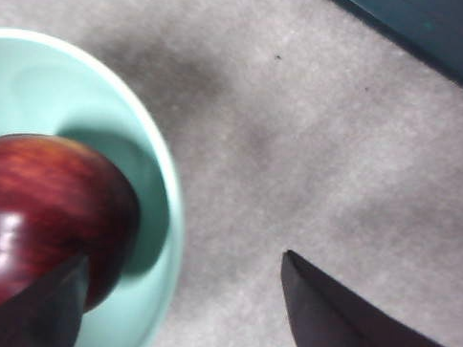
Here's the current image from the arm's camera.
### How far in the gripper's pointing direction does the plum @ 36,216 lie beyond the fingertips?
0.4 inches

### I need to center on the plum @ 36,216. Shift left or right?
Left

